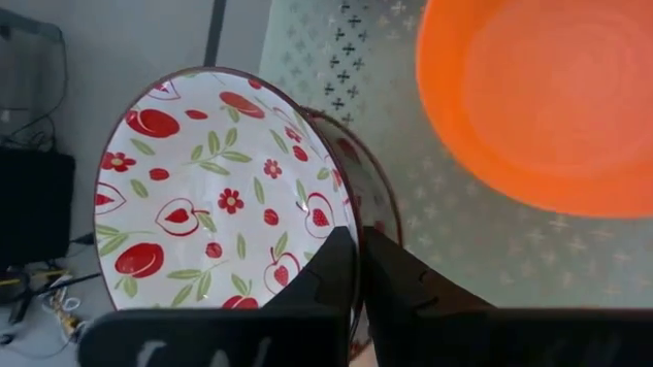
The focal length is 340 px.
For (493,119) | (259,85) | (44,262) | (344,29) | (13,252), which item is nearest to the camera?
(259,85)

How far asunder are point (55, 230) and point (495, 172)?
168.2 cm

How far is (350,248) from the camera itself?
88 mm

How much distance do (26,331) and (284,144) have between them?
1.903 m

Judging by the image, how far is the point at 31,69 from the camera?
156.8 centimetres

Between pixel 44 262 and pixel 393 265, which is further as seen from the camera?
pixel 44 262

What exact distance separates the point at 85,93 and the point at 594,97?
1787mm

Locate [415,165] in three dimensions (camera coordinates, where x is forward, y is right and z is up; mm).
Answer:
(167, 44, 9)

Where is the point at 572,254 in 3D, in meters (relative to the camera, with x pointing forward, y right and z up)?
(0.140, 0.104, -0.030)

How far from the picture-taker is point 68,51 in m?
1.498

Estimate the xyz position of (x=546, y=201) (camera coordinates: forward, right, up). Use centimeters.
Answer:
(11.2, 7.5, -0.6)

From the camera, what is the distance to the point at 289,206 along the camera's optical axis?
14.5 centimetres

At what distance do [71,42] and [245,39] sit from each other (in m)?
0.948

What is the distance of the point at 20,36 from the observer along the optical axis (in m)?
1.553

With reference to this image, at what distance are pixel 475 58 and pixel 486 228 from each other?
0.079 metres

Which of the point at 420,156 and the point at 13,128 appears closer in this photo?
the point at 420,156

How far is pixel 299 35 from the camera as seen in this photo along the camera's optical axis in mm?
192

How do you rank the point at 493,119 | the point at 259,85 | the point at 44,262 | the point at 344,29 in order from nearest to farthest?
1. the point at 259,85
2. the point at 493,119
3. the point at 344,29
4. the point at 44,262

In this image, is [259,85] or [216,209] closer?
[259,85]

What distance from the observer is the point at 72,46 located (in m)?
1.486

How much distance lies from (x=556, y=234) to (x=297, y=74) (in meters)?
0.152

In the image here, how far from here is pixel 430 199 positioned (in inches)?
6.45

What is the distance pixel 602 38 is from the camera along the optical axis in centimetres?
13.5
